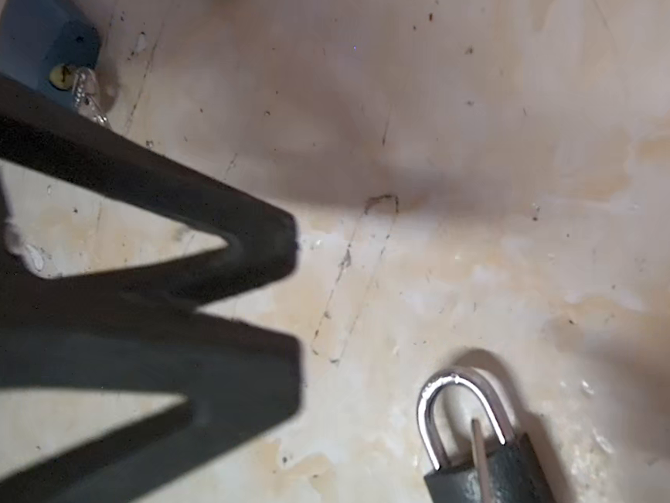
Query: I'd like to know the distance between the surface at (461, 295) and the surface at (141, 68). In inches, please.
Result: approximately 6.2 inches
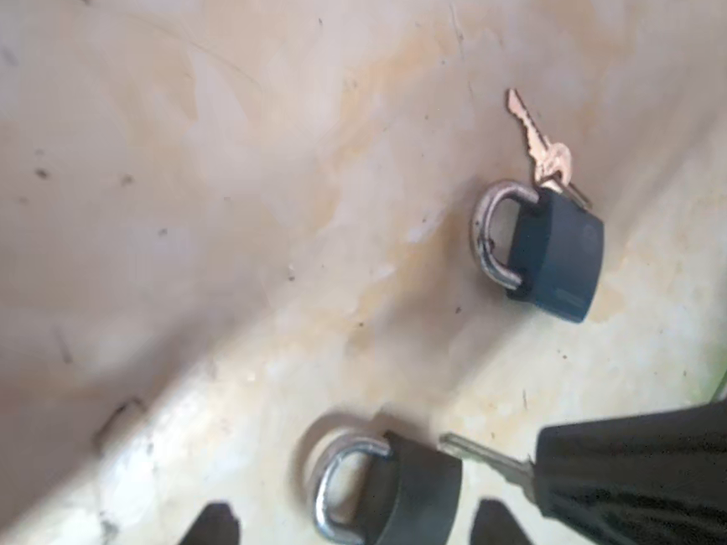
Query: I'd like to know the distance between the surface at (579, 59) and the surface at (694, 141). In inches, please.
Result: approximately 4.1 inches
